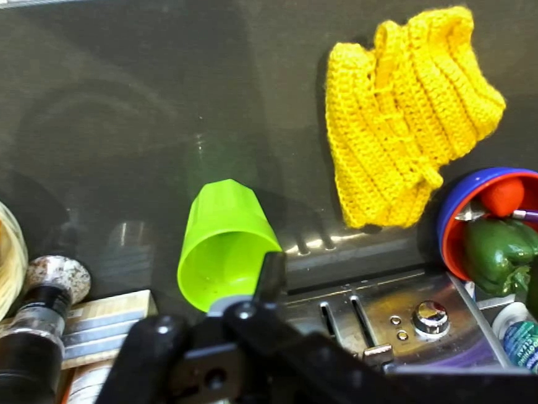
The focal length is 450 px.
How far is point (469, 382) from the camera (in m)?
0.095
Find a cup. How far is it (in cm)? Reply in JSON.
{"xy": [231, 221], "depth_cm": 34.9}
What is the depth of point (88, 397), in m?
0.389
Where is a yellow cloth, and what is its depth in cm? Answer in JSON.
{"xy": [415, 106], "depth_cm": 39.6}
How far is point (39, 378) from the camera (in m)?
0.329
